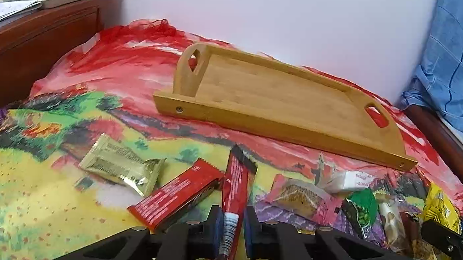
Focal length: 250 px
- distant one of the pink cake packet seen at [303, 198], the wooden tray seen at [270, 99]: the wooden tray
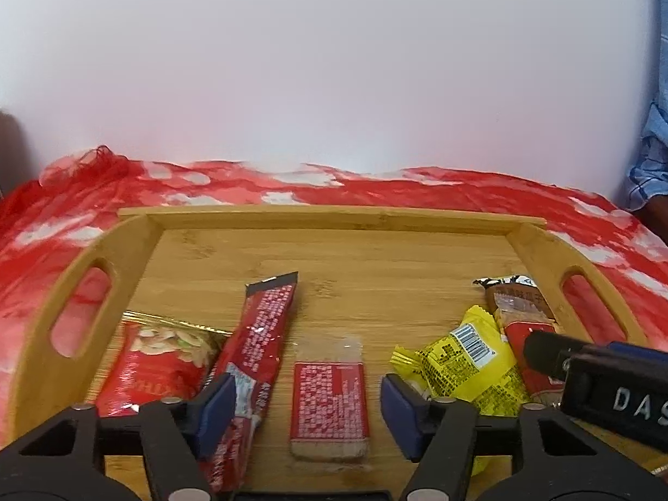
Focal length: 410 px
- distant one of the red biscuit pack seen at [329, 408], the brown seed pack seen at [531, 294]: the brown seed pack
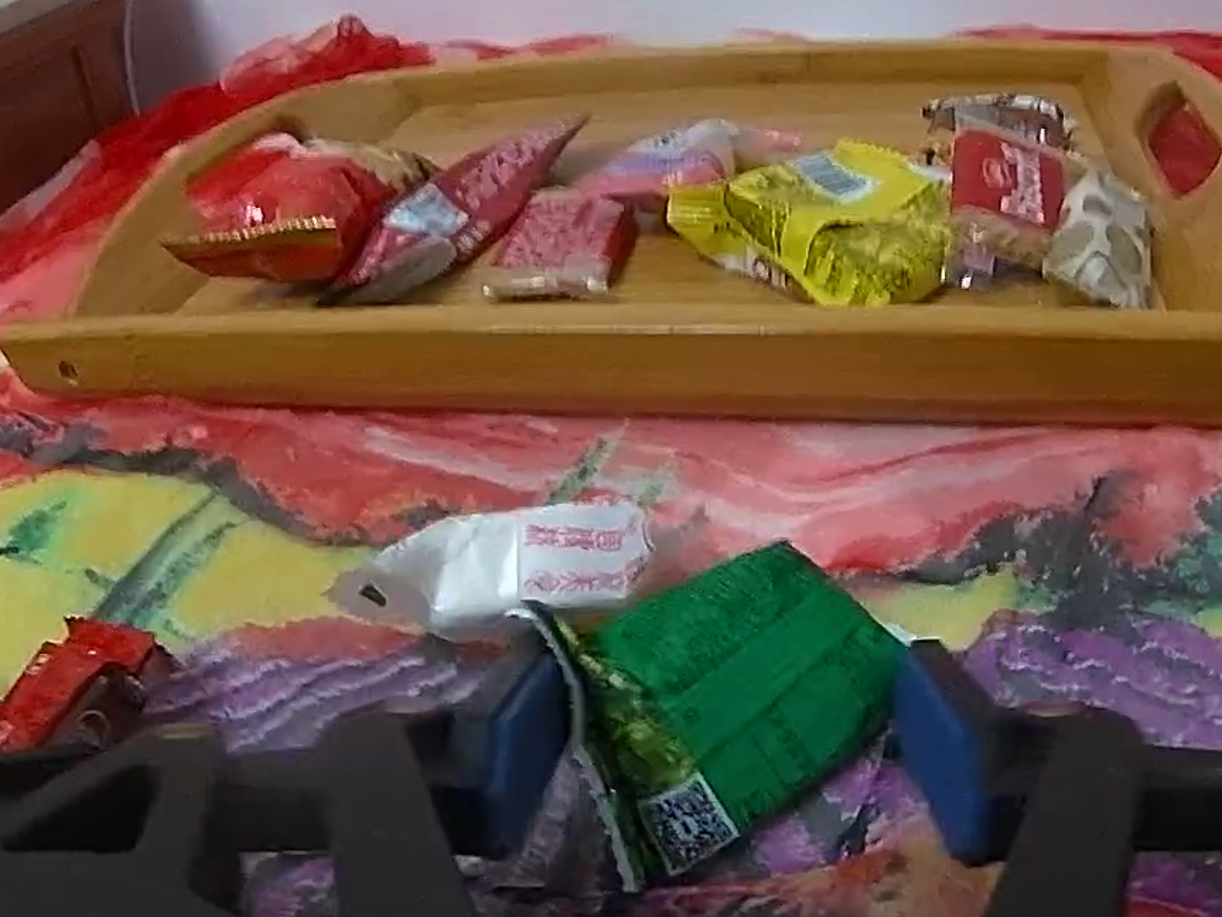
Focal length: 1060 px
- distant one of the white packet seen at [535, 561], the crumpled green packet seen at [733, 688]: the white packet
